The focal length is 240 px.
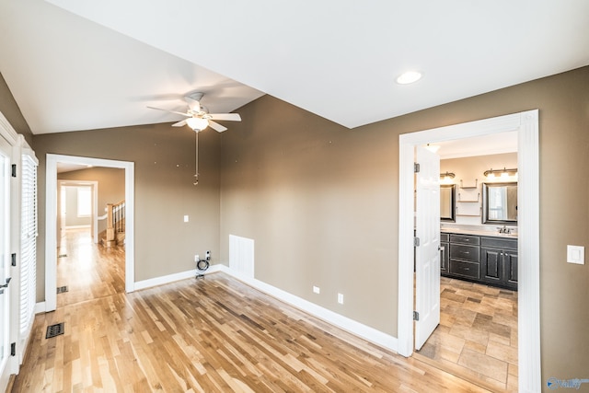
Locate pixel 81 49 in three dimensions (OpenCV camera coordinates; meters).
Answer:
(-1.52, -1.05, 1.72)

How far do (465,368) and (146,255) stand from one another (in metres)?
4.73

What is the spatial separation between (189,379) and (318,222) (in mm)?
2126

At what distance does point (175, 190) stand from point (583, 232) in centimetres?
521

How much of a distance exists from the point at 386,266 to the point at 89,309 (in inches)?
160

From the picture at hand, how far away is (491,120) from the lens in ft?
6.31

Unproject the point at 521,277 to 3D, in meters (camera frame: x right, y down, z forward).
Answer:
(1.71, 0.61, 1.81)

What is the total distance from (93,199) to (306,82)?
390 inches

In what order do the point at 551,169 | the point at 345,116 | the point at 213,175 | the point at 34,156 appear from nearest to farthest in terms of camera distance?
the point at 551,169, the point at 345,116, the point at 34,156, the point at 213,175

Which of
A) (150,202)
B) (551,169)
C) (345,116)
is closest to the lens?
(551,169)

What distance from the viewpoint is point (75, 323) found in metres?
3.05

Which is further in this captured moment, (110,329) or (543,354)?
(110,329)

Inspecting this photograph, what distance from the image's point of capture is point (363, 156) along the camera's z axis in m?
2.76

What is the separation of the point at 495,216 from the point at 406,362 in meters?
3.98

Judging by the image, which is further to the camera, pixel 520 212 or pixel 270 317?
pixel 270 317

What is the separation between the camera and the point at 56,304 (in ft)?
11.5

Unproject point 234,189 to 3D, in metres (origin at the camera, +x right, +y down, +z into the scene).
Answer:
(-1.22, -0.15, 4.88)

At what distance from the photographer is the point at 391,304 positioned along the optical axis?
253cm

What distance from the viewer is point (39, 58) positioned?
5.56 ft

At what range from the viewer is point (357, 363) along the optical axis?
233cm

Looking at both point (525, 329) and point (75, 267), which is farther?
point (75, 267)

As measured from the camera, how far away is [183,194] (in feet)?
15.6

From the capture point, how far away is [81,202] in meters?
12.0
